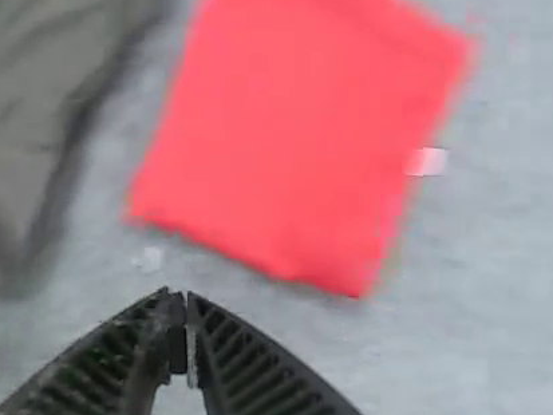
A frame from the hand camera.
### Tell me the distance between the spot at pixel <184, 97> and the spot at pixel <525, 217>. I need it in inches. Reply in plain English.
I get 10.5 inches.

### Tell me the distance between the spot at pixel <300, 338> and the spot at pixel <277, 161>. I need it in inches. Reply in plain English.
I get 4.3 inches.

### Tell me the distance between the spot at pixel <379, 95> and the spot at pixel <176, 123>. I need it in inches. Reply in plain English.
I get 4.6 inches.

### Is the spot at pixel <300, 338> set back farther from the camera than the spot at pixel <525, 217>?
No.

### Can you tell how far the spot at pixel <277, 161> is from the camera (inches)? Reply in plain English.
Around 12.6 inches.

